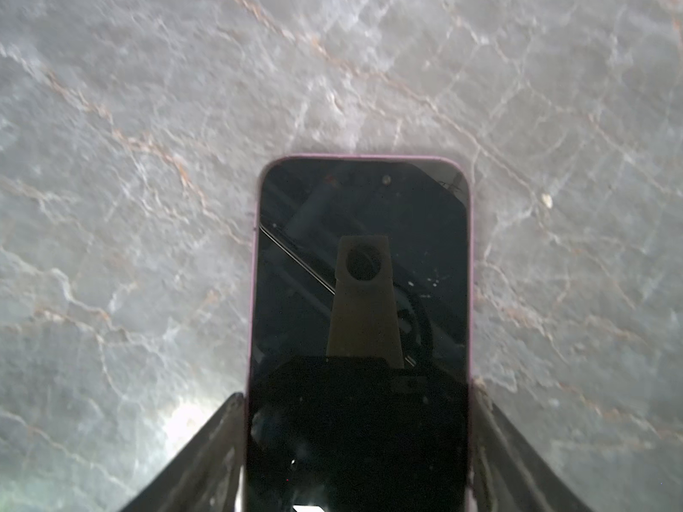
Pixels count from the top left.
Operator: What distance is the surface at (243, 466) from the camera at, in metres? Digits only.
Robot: 0.069
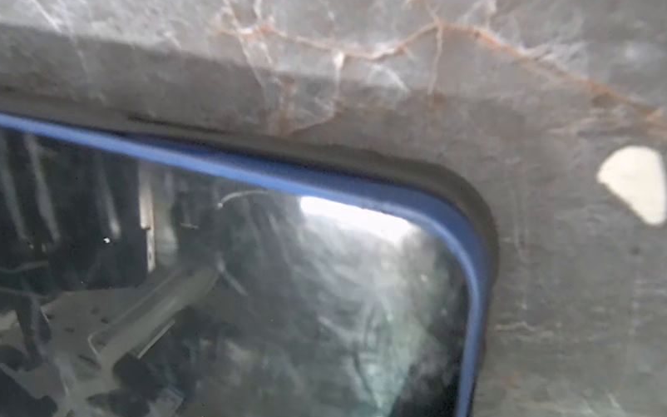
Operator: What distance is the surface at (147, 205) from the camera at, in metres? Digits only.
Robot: 0.099
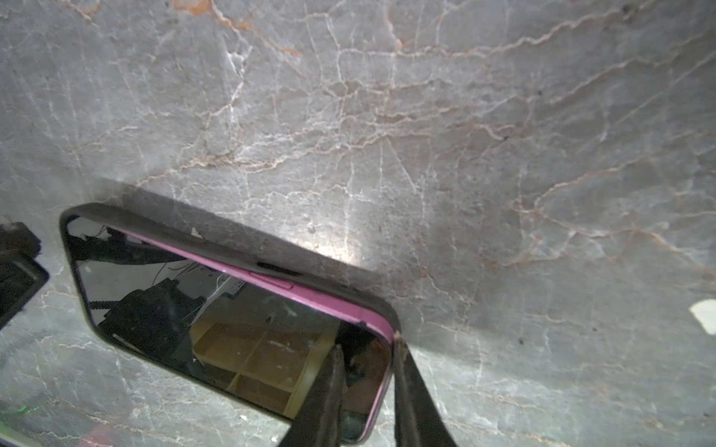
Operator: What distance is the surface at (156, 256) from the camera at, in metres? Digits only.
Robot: 0.105
